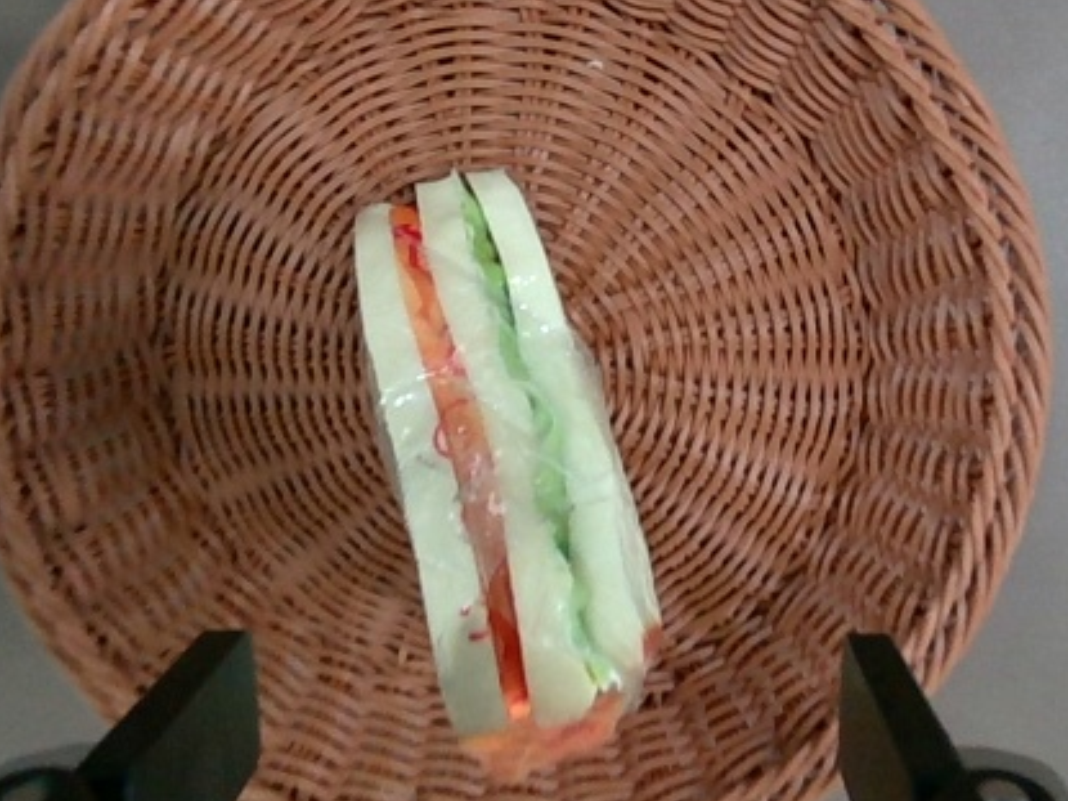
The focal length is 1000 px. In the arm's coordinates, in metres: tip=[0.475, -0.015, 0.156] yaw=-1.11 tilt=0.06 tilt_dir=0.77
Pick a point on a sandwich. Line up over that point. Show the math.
Sandwich: pixel (503, 462)
Where the gripper would land: (577, 542)
Gap right in the image ≈ -0.017 m
Gap up in the image ≈ 0.015 m
Image right, in the arm's axes = (cos(yaw), sin(yaw)) = (cos(-1.11), sin(-1.11)) = (0.445, -0.896)
Image up, in the arm's axes = (-sin(yaw), cos(yaw)) = (0.896, 0.445)
Move = gap right × image right + gap up × image up = -0.017 × (0.445, -0.896) + 0.015 × (0.896, 0.445) = (0.006, 0.022) m
New position = tip + move = (0.475, -0.015) + (0.006, 0.022) = (0.481, 0.007) m
Distance to move = √(0.006² + 0.022²) = 0.023 m
Lined up already (within 0.02 m)? 0.023 ≥ 0.02, so no
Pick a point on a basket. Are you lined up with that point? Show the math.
Basket: pixel (829, 215)
Where the gripper would land: (577, 542)
Gap right in the image ≈ 0.071 m
Gap up in the image ≈ 0.070 m
Image right, in the arm's axes = (cos(yaw), sin(yaw)) = (cos(-1.11), sin(-1.11)) = (0.445, -0.896)
Image up, in the arm's axes = (-sin(yaw), cos(yaw)) = (0.896, 0.445)
Move = gap right × image right + gap up × image up = 0.071 × (0.445, -0.896) + 0.070 × (0.896, 0.445) = (0.094, -0.032) m
New position = tip + move = (0.475, -0.015) + (0.094, -0.032) = (0.569, -0.047) m
Distance to move = √(0.094² + (-0.032)²) = 0.099 m
Lined up (within 0.02 m)? 0.099 ≥ 0.02, so no
